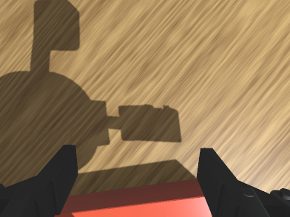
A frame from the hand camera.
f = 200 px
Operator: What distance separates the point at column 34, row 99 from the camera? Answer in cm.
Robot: The point at column 34, row 99 sits about 19.7 cm away.
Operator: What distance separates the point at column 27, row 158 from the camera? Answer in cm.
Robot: The point at column 27, row 158 sits about 19.2 cm away.
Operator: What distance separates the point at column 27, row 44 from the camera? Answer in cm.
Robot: The point at column 27, row 44 sits about 20.3 cm away.
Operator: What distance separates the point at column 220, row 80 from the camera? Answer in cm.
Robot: The point at column 220, row 80 sits about 18.2 cm away.
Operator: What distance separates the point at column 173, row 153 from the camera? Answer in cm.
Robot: The point at column 173, row 153 sits about 18.0 cm away.
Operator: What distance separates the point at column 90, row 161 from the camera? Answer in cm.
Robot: The point at column 90, row 161 sits about 18.6 cm away.
